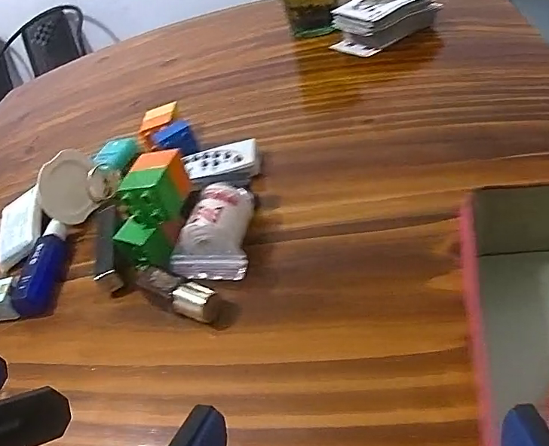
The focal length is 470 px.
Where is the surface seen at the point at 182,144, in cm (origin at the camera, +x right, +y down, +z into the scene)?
(-8.1, -6.9, 39.5)

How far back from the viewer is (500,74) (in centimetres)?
39.3

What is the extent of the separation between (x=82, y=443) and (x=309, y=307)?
0.522 ft

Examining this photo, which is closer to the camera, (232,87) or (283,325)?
(283,325)

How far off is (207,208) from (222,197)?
0.043ft

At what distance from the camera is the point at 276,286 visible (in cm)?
27.6

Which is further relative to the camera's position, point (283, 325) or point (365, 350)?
point (283, 325)

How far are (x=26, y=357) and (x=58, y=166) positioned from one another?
16.3 centimetres

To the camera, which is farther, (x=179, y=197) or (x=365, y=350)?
(x=179, y=197)

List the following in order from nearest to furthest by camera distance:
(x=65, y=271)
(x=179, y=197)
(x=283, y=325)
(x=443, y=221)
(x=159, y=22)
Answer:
(x=283, y=325), (x=443, y=221), (x=179, y=197), (x=65, y=271), (x=159, y=22)

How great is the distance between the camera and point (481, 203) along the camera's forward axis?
0.21 m

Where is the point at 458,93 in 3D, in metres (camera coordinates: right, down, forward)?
(0.159, -0.122, 0.382)

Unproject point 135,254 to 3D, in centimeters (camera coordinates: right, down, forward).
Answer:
(-9.7, 1.9, 31.1)

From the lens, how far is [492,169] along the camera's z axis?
30.0 centimetres

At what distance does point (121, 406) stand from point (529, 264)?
0.25 metres

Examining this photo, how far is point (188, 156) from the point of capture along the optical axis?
385 millimetres

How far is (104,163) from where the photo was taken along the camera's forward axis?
404mm

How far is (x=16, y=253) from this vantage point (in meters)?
0.37

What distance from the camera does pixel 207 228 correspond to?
0.913ft

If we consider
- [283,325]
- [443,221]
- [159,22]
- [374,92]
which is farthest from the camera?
[159,22]

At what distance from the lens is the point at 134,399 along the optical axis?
24.7cm

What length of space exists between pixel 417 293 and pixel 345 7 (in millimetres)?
376

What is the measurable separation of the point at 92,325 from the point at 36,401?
0.556 ft
